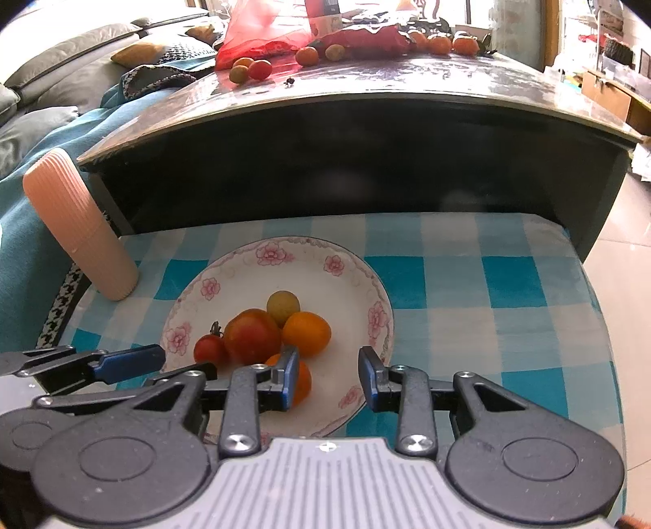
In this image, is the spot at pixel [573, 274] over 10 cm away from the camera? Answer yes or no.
Yes.
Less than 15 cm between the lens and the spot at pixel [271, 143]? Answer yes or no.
No.
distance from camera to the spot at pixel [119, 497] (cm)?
3.3 cm or so.
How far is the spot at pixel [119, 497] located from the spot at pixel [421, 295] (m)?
Straight line: 0.246 m.
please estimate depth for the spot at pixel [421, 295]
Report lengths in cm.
24.8 cm or so.
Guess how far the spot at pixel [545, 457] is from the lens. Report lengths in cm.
4.3 cm from the camera.
